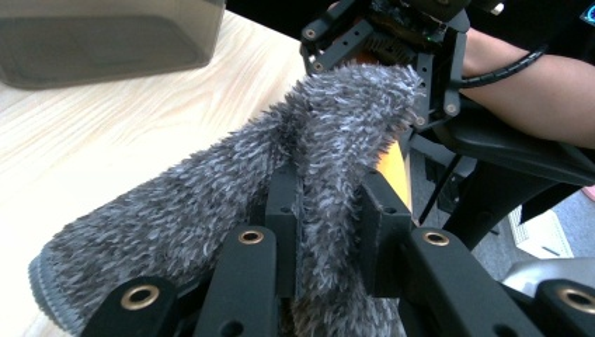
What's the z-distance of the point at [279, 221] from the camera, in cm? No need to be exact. 8cm
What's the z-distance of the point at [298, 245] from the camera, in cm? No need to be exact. 8cm
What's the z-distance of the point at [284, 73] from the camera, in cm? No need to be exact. 40cm
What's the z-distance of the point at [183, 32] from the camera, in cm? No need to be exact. 30cm
